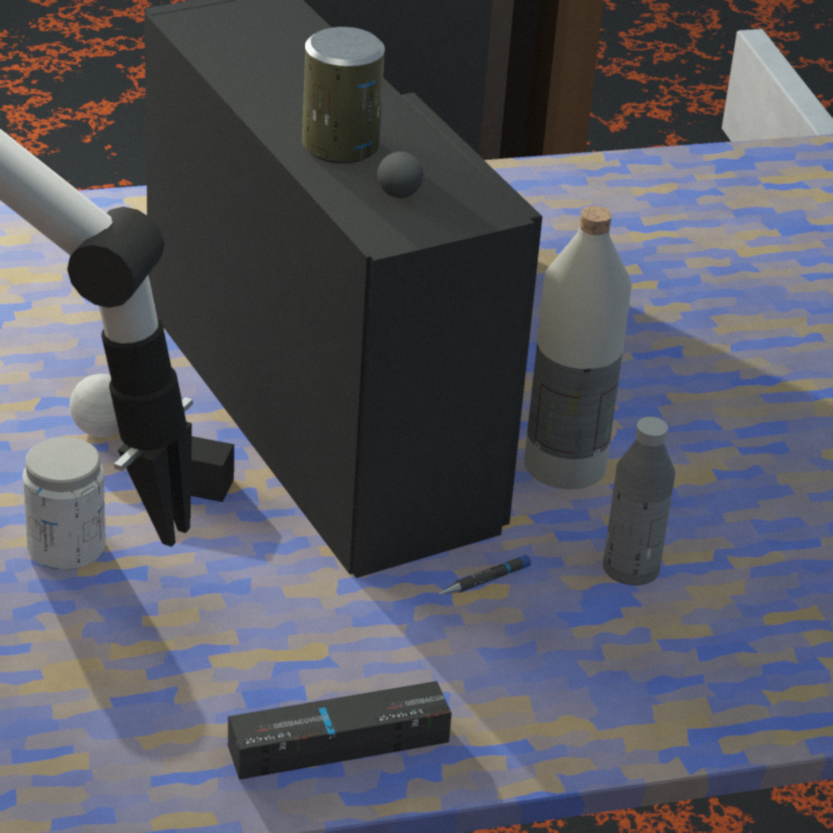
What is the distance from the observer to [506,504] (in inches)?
91.28

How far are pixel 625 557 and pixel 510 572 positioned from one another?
115mm

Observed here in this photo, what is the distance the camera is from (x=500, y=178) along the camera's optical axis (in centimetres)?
216.8

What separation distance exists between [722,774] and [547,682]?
7.45 inches

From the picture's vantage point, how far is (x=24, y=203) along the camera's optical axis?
1.83 metres

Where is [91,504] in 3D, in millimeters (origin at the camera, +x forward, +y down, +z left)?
(2203, 85, 314)

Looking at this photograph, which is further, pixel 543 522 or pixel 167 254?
pixel 167 254

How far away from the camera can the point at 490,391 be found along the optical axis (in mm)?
2203

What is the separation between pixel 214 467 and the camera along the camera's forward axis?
2318mm

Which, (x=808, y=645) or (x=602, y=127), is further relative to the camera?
(x=602, y=127)

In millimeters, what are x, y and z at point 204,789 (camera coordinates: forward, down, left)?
(2018, 329, 187)

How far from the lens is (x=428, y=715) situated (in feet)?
6.74

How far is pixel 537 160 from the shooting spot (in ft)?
9.66

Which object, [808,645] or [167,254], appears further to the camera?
[167,254]

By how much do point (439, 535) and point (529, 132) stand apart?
1603 mm

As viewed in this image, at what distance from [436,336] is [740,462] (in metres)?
0.48

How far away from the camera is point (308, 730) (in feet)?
6.66
